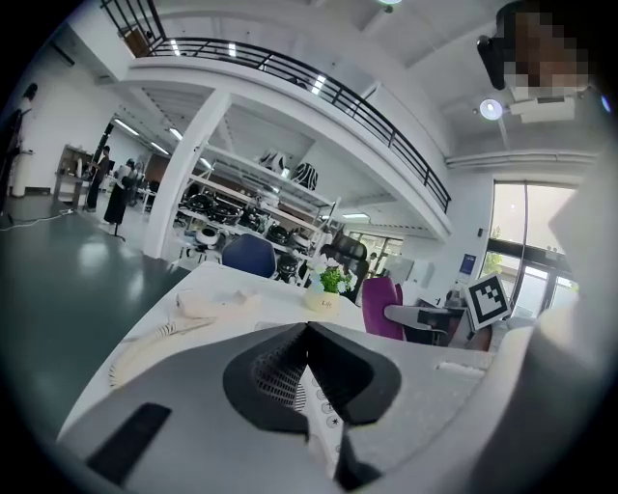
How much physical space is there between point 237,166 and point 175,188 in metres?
0.94

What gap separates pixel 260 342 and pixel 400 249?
487.0cm

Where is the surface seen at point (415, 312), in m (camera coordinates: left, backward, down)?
(-0.163, -0.181, 0.095)

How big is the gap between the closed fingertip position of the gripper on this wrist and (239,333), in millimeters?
230

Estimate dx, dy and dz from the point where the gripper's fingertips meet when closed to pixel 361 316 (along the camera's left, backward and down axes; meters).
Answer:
(-0.223, -0.456, 0.235)

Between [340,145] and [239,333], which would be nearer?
[239,333]

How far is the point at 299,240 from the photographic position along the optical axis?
2051 mm

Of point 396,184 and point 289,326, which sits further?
point 396,184

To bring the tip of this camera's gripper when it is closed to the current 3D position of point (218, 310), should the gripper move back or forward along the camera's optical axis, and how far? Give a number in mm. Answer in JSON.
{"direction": "forward", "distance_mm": 155}

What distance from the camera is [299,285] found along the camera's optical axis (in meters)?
2.13

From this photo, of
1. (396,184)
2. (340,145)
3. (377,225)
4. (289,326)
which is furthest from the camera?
(377,225)

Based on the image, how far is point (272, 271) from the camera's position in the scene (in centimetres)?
116.7

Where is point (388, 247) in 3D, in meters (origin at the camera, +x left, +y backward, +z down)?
(-2.632, -4.363, -0.053)

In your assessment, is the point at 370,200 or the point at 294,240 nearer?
the point at 294,240

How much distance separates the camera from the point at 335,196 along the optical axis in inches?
162.45

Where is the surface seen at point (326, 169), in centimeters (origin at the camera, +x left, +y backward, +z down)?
(-41.1, -279.8, -165.9)

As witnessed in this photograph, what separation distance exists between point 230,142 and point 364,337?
437.0 cm

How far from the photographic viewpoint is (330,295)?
48.5 cm

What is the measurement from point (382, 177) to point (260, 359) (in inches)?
101.23

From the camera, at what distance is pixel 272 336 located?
80mm

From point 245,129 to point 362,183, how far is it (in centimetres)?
269.3

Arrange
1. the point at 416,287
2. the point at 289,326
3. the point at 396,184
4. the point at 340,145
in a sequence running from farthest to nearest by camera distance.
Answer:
the point at 416,287, the point at 396,184, the point at 340,145, the point at 289,326

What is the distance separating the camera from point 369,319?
0.25m

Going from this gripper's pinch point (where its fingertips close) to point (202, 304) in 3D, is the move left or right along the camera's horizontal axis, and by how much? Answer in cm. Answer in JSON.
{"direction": "left", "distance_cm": 20.6}

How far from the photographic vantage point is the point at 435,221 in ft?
8.49

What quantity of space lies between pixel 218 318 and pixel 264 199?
1687 millimetres

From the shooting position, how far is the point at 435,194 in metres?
2.75
